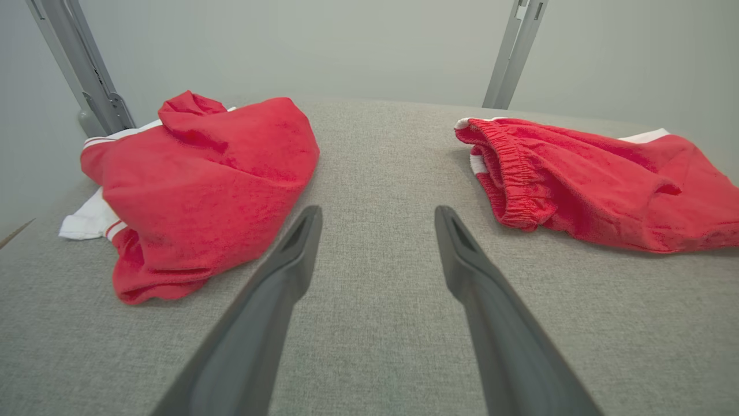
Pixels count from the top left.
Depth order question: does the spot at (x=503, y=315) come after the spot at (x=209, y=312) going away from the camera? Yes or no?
no
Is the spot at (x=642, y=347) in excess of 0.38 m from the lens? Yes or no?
no
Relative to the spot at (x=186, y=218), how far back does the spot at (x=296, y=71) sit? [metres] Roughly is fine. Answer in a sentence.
Along the depth axis, the spot at (x=296, y=71) lies beyond the spot at (x=186, y=218) by 0.54 m.
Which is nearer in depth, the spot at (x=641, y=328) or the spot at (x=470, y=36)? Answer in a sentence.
Of the spot at (x=641, y=328) and the spot at (x=470, y=36), the shallower in depth is the spot at (x=641, y=328).
